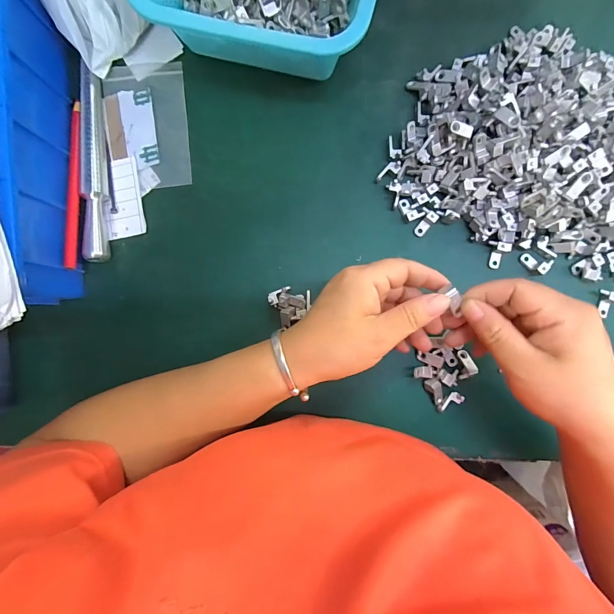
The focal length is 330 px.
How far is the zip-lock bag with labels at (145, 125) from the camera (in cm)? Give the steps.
Edge pixels: (130, 71), (141, 194)
Real size ≈ 12.0 cm
Size in pixels = sqrt((141 - 130)^2 + (194 - 71)^2) = 123 px
Distance from the camera = focal length * real size / size in pixels = 330 * 12.0 / 123 = 32.2 cm
